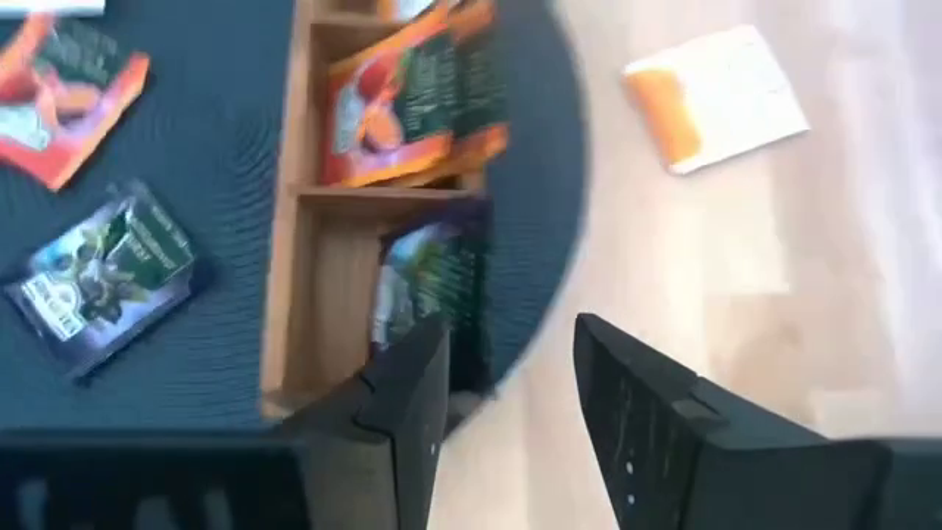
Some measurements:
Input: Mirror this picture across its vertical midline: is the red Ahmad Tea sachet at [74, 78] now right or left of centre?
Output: Right.
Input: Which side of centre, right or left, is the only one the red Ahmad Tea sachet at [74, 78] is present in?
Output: Left.
